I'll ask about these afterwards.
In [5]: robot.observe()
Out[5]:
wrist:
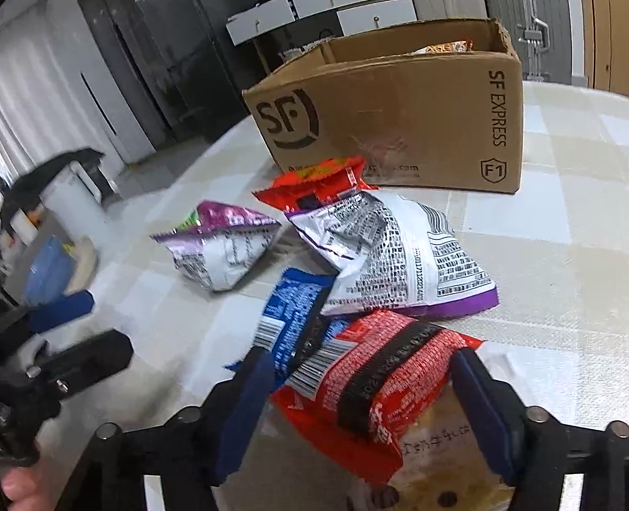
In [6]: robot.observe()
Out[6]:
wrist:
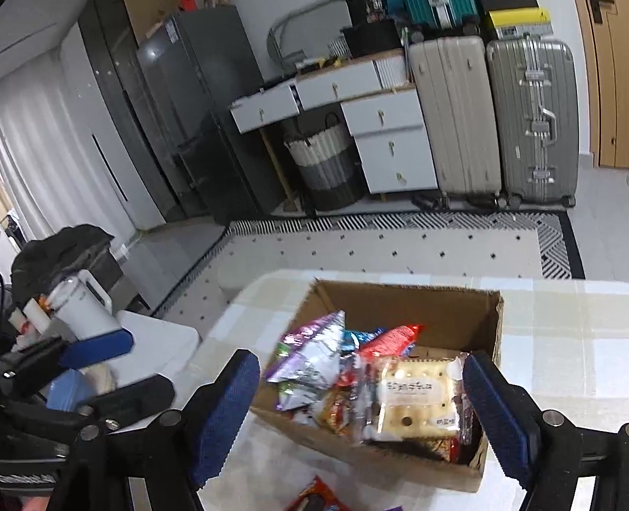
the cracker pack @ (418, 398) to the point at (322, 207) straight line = 188.7cm.
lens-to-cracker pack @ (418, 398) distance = 20.6cm.
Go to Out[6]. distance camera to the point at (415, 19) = 114.3cm.
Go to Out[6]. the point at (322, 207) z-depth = 204.5cm.
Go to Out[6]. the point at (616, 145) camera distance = 123.4cm.
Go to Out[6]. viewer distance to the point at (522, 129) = 110.0cm.
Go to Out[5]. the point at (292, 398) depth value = 12.3cm.
